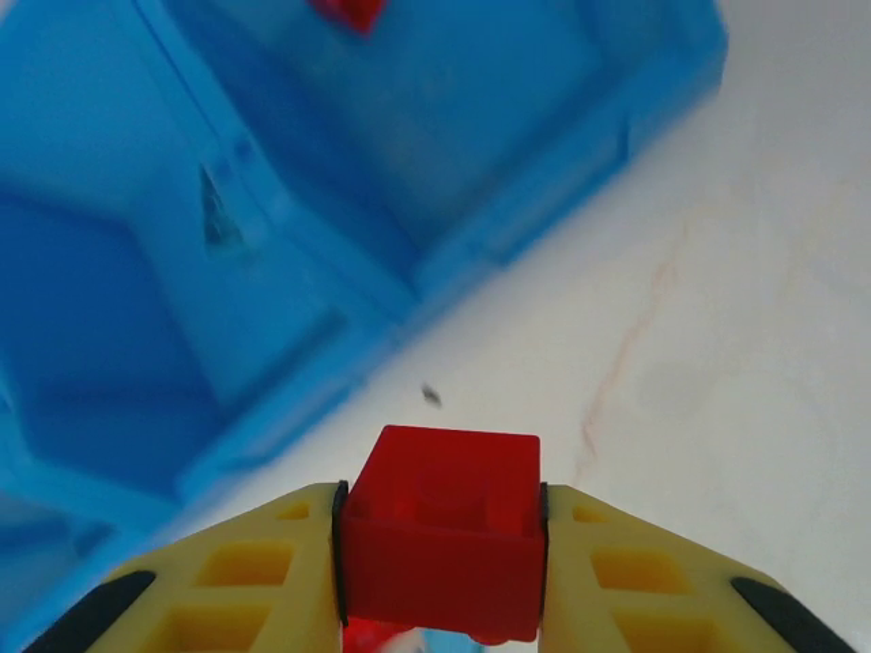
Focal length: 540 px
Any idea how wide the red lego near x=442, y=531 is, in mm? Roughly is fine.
28 mm
